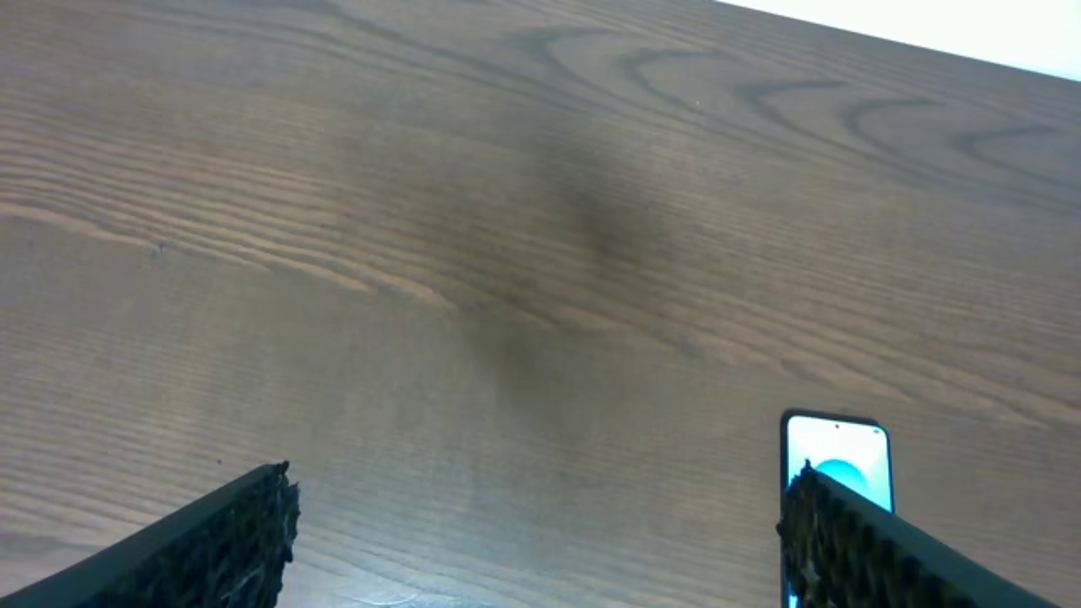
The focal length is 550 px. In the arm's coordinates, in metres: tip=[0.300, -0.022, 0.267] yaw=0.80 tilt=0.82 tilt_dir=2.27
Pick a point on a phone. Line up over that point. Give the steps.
Phone: pixel (835, 439)
Going straight down, the gripper lands at: (493, 505)
Offset right in the image: about 0.235 m
Offset up in the image: about 0.045 m
Image right, in the arm's axes = (cos(yaw), sin(yaw)) = (cos(0.80), sin(0.80)) = (0.697, 0.717)
Image up, in the arm's axes = (-sin(yaw), cos(yaw)) = (-0.717, 0.697)
Move = offset right * image right + offset up * image up = 0.235 * (0.697, 0.717) + 0.045 * (-0.717, 0.697) = (0.132, 0.200) m
New position = tip + move = (0.300, -0.022) + (0.132, 0.200) = (0.432, 0.178) m
Length of the move = sqrt(0.132^2 + 0.200^2) = 0.240 m
Lined up already (within 0.02 m)? 0.240 >= 0.02, so no
